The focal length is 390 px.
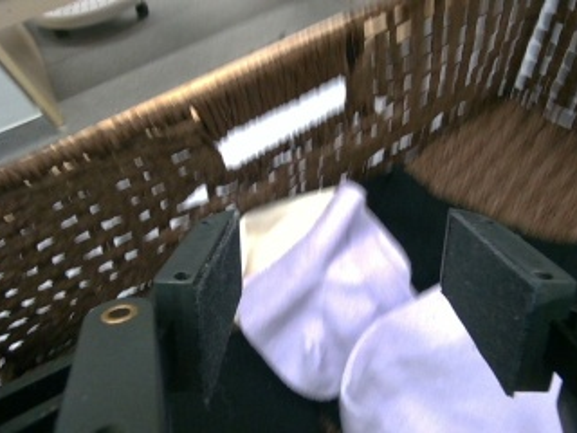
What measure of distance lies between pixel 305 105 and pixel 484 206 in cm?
13.0

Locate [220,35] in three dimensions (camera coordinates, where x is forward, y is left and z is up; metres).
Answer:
(1.530, 0.264, 0.711)

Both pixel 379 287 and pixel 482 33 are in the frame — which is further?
pixel 482 33

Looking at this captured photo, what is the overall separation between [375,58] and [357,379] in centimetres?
15.8

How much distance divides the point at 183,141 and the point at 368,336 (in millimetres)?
120

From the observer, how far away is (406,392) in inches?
6.59

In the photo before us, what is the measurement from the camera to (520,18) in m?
0.241

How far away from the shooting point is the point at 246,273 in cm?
21.5

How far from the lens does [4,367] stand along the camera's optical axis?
0.679 ft

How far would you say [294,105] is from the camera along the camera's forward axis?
20.1cm

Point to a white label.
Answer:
[280, 132]

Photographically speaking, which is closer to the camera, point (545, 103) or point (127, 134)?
point (127, 134)

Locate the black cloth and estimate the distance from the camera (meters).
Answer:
[410,217], 0.196 meters

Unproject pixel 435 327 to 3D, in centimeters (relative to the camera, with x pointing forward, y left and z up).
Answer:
(16.7, -6.4, -4.8)

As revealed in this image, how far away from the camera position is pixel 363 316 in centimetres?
17.4

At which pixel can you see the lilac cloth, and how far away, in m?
[343,298], 0.175 m

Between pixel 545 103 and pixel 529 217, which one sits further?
pixel 545 103

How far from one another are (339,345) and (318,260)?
0.128ft

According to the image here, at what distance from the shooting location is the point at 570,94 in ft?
0.823

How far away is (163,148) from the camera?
0.176m
